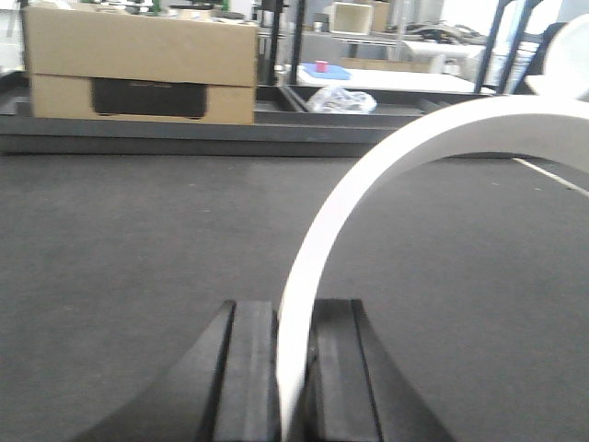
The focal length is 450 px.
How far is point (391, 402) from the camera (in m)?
0.075
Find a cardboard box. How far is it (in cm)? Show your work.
Position in the image: (101, 64)
Edges: (29, 58), (255, 67)
Span in the image = sqrt((255 - 29)**2 + (67 - 58)**2) = 226 px
Real span ~ 45.8 cm
Distance from the camera = focal length * real span / span in the image = 450 * 45.8 / 226 = 91.2 cm
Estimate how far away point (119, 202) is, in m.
0.810
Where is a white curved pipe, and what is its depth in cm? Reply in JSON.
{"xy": [538, 126], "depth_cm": 13.8}
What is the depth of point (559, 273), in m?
0.725
